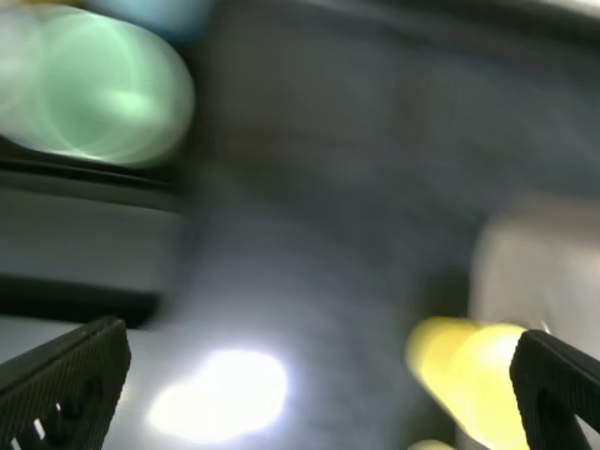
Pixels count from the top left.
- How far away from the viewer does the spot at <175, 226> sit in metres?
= 0.287
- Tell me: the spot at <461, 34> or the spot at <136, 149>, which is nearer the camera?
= spot at <136, 149>
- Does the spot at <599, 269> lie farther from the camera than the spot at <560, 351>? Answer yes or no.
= yes
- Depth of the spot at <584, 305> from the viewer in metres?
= 0.370
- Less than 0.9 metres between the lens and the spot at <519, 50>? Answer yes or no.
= yes
